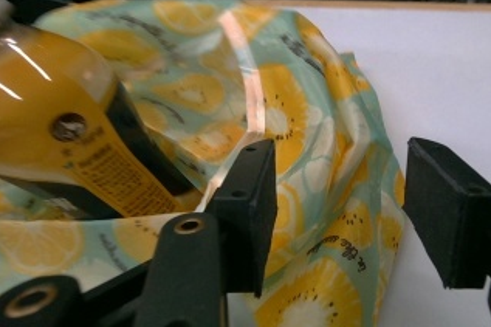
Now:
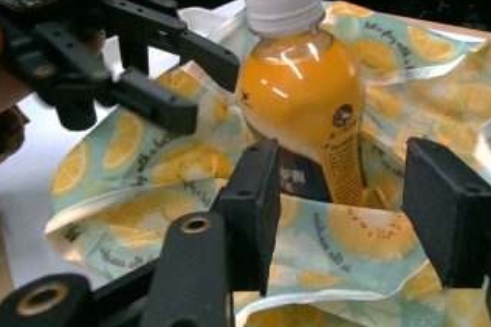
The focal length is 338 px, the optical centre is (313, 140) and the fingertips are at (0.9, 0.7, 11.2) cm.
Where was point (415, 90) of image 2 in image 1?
[216, 68]
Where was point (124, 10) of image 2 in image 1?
out of view
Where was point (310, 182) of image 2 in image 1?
[85, 206]
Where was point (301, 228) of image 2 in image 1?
[93, 255]
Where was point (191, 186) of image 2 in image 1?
out of view
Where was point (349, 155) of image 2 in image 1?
[119, 167]
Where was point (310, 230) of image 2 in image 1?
[102, 254]
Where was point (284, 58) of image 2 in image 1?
out of view
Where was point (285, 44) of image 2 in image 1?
out of view
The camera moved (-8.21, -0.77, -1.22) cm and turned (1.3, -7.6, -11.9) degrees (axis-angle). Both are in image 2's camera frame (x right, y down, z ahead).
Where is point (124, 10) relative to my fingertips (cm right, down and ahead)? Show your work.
Match in image 1: out of view, so can't triangulate
Depth ≈ 19.6 cm
Right of the camera ≈ -11.1 cm
Down from the camera ≈ -7.7 cm
Offset = (right, down, depth) - fingertips = (-11.1, -7.7, 19.6) - (0.9, 0.7, 11.2) = (-12.0, -8.4, 8.4) cm
Would the fingertips close on that exact spot? no
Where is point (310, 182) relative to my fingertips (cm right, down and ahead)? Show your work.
Match in image 1: (85, 206)
Lens distortion: small
Without the rotation = (85, 206) rotated by (-1.3, 7.6, 11.9) degrees = (136, 168)
Disparity in x = 136 - 310 = -174 px
Pixels from centre = 136 - 313 = -177 px
Depth = (focal length × move right - pixels from centre × move ahead) / disparity = (338 × (-8.21) - (-177) × (-1.22)) / (-174) = (-2774.98 - 215.94) / (-174) = -2990.92 / (-174) = 17.2 cm
Right of the camera = (x - centre x) × depth / focal length = (310 - 313) × 17.2 / 338 = -0.2 cm
Down from the camera = (y - centre y) × depth / focal length = (182 - 140) × 17.2 / 338 = 2.1 cm
Offset = (right, down, depth) - fingertips = (-0.2, 2.1, 17.2) - (0.9, 0.7, 11.2) = (-1.1, 1.4, 6.0) cm
Would the fingertips close on that exact spot? no
